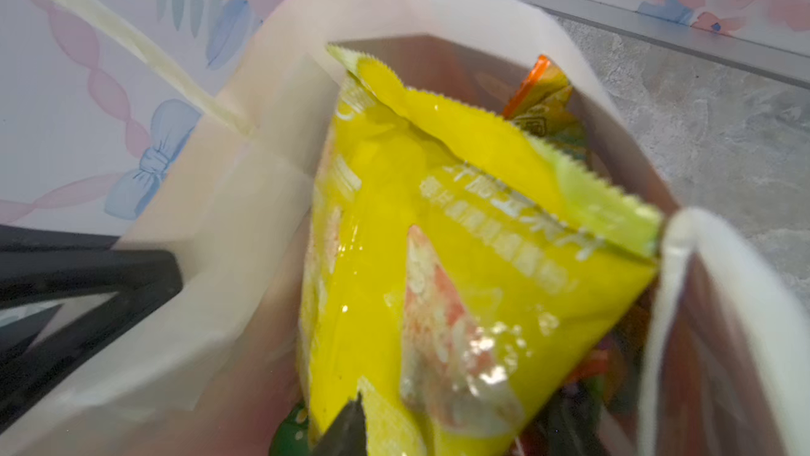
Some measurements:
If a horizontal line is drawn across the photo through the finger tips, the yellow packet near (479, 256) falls above it.
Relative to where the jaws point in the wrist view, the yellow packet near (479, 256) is 4 cm up.
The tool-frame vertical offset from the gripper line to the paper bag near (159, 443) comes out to 7 cm down.
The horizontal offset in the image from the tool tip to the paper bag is 12 cm left.
